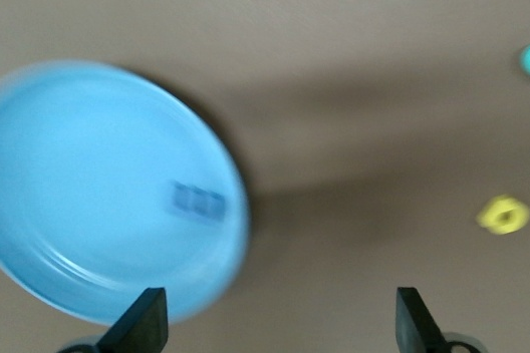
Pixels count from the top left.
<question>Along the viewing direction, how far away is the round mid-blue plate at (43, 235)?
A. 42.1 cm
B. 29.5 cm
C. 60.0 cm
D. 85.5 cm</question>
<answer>B</answer>
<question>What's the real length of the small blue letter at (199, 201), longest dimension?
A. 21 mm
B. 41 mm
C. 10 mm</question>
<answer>B</answer>
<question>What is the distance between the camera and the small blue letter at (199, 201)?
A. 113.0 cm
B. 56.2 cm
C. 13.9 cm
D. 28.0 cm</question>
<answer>D</answer>
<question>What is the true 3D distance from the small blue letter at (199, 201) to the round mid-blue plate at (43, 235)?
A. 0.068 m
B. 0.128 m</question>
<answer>B</answer>
